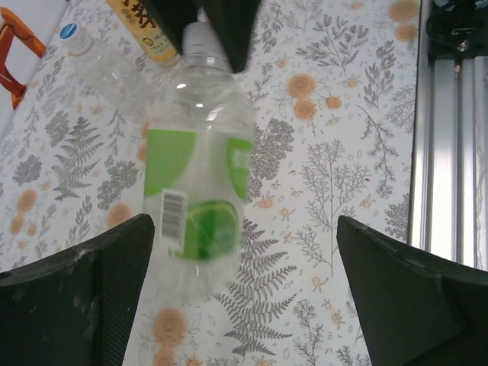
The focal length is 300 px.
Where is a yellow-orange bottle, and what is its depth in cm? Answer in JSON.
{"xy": [131, 11], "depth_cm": 41.1}
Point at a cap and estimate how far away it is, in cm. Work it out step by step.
Location: (77, 40)
Edges: (66, 47), (84, 29)
Apparent size = sqrt((84 - 66)^2 + (47 - 29)^2) = 25 px
Actual size: about 3.2 cm
Depth = focal length * actual size / apparent size = 300 * 3.2 / 25 = 38.4 cm
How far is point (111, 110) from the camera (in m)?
0.518
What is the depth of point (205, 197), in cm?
16.3
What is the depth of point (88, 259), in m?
0.088
